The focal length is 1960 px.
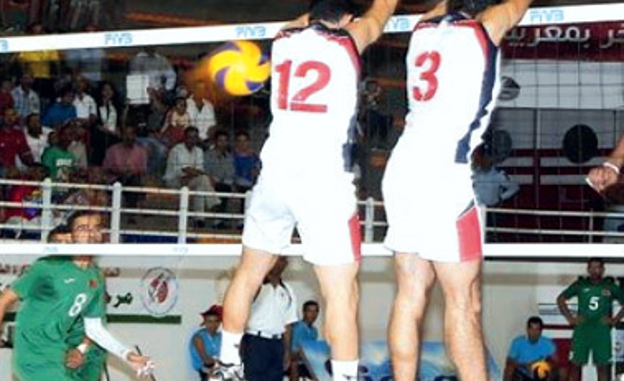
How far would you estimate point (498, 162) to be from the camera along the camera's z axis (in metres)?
26.2

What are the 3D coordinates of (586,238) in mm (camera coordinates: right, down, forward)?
(4455, 774, 31782)

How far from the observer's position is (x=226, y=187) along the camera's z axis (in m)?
27.6

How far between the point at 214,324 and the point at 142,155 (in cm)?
295

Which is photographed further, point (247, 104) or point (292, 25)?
point (247, 104)

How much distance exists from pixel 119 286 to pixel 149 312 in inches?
23.9

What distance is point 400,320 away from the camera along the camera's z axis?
11311 millimetres

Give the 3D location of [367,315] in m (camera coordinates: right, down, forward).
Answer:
(0.82, 1.83, 28.55)

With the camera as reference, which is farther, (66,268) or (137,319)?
(137,319)

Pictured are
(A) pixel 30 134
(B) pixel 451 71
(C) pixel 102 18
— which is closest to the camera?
(B) pixel 451 71

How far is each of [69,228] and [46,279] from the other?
0.72 m

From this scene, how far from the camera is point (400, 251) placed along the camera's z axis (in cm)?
1115

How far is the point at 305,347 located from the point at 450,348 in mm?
16663

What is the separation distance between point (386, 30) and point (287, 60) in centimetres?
119

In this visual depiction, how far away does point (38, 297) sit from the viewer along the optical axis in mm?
15652

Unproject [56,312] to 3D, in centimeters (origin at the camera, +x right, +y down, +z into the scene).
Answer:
(-202, 97, 1549)

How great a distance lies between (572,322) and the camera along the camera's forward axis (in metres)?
29.4

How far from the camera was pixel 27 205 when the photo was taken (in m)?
21.8

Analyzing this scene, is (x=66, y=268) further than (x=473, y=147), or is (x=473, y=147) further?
(x=66, y=268)

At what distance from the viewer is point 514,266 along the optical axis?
100 ft

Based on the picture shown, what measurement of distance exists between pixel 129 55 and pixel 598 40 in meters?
10.5

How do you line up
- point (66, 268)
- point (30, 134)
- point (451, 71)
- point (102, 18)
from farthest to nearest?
1. point (102, 18)
2. point (30, 134)
3. point (66, 268)
4. point (451, 71)

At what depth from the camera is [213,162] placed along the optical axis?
81.8 ft
